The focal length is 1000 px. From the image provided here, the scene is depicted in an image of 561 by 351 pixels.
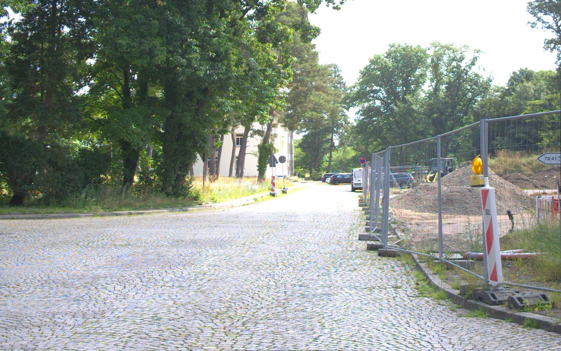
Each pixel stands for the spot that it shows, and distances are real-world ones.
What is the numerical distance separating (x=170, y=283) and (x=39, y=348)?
5.11m

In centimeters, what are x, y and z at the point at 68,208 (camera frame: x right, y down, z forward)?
(-823, 143, 3917)

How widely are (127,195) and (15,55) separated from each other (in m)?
7.65

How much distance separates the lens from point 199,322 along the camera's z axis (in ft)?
34.0

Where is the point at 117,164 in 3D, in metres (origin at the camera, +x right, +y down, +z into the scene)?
(-7.43, -0.36, 45.98)

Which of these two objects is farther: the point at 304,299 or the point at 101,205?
the point at 101,205

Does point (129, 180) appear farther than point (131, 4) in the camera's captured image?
Yes

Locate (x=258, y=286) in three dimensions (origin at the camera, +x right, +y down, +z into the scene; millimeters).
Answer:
(-284, 1564, 13752)

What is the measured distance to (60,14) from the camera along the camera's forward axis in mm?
43951

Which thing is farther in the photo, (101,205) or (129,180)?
(129,180)

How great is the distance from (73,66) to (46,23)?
2.84m

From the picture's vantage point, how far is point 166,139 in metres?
49.6

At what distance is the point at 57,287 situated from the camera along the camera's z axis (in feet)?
44.7

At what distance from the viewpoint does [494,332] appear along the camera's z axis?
9.92 meters

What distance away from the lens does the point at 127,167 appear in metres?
45.8

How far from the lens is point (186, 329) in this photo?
32.2 ft

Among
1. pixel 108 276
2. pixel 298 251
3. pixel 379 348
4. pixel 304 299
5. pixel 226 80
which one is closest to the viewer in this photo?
pixel 379 348

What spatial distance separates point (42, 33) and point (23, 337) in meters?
35.4

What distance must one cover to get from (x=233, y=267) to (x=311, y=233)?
10182mm

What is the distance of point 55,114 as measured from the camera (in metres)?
43.6

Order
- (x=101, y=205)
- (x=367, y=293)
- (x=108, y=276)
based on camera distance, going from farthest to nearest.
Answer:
1. (x=101, y=205)
2. (x=108, y=276)
3. (x=367, y=293)

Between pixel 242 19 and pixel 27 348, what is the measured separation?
138 ft

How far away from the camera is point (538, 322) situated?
9.84 meters
